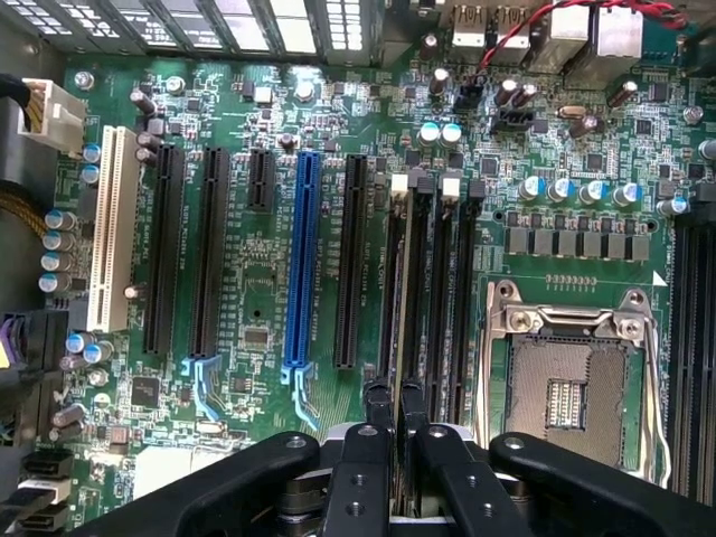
<question>Range to the open processor socket at column 564, row 392 in inches?</question>
<answer>Approximately 7.3 inches.</answer>
<question>What's the camera's distance to the green motherboard at column 246, row 292 in inches?</question>
<answer>Approximately 7.6 inches.</answer>
<question>Let me know the depth of the surface at column 403, row 69. Answer in inches.</question>
<answer>Approximately 7.7 inches.</answer>
<question>How much distance lies between the surface at column 101, row 148 and the green motherboard at column 246, row 292, point to point in inches?</question>
<answer>Approximately 3.5 inches.</answer>
<question>Judging from the image, how far is the ram at column 406, row 292 from the surface at column 203, row 212 in inches?</question>
<answer>Approximately 3.6 inches.</answer>
<question>Looking at this photo, what's the depth of the ram at column 406, row 292 in inches?</question>
<answer>Approximately 7.3 inches.</answer>
